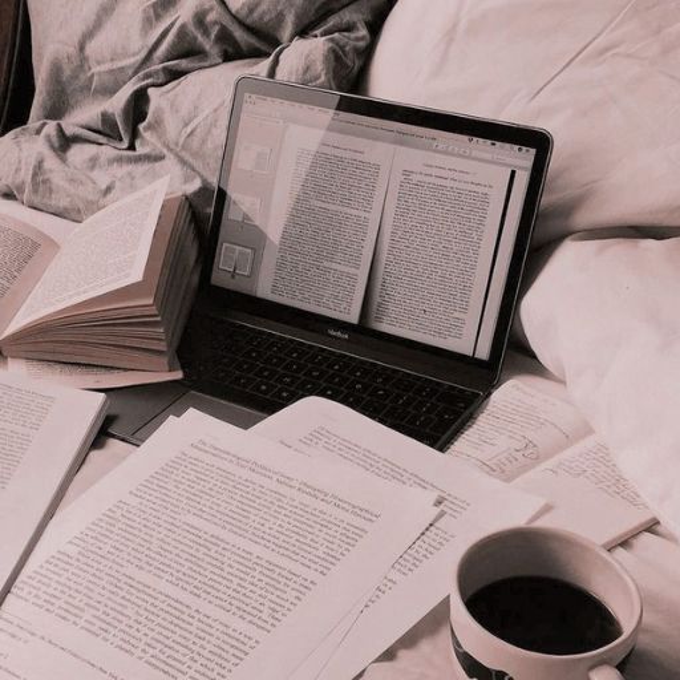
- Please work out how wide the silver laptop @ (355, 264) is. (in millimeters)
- 325 mm
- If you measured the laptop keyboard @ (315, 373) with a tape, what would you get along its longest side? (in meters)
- 0.228 m
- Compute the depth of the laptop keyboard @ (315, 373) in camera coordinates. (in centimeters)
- 124.1 cm
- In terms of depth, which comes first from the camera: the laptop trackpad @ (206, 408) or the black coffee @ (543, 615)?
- the black coffee
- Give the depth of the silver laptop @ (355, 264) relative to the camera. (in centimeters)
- 127.7 cm
